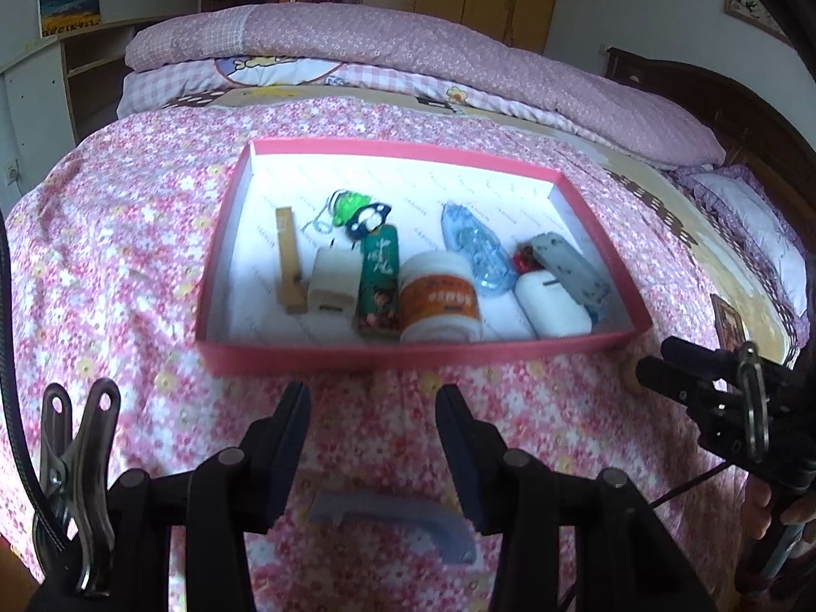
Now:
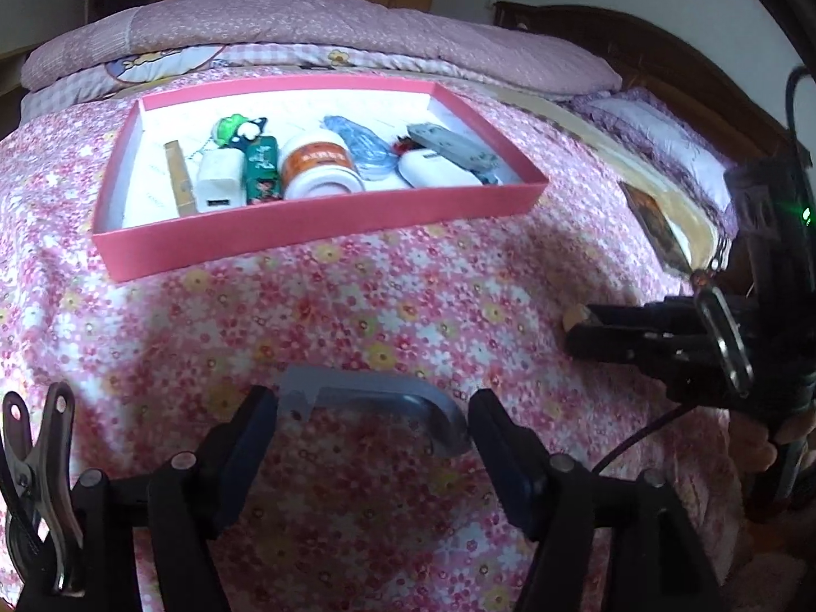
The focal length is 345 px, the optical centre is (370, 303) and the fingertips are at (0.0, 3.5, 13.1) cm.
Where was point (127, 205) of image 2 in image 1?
[231, 276]
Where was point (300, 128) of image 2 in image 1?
[421, 212]
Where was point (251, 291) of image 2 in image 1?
[353, 418]
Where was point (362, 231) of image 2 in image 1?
[469, 363]
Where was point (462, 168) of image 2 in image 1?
[576, 301]
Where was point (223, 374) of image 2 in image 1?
[314, 493]
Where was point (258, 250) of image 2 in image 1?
[366, 371]
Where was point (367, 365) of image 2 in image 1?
[441, 506]
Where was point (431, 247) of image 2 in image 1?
[528, 389]
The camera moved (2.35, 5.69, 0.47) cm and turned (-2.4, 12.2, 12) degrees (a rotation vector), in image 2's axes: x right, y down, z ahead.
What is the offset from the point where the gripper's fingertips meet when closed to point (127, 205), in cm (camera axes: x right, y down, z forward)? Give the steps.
Match in image 1: (231, 276)
Lens distortion: too large to triangulate
Depth ~ 16.2 cm
Right of the camera ~ -14.5 cm
Down from the camera ~ -5.8 cm
From the fingertips = (right, down, depth) - fingertips = (-14.5, -5.8, 16.2) - (0.0, 3.5, 13.1) = (-14.5, -9.3, 3.1) cm
Would closing now pinch that exact spot? no
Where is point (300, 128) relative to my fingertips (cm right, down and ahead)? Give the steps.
Match in image 1: (421, 212)
Lens distortion: too large to triangulate
Depth ~ 23.7 cm
Right of the camera ~ -5.4 cm
Down from the camera ~ -13.5 cm
From the fingertips = (right, down, depth) - fingertips = (-5.4, -13.5, 23.7) - (0.0, 3.5, 13.1) = (-5.4, -17.0, 10.6) cm
Would closing now pinch that exact spot? no
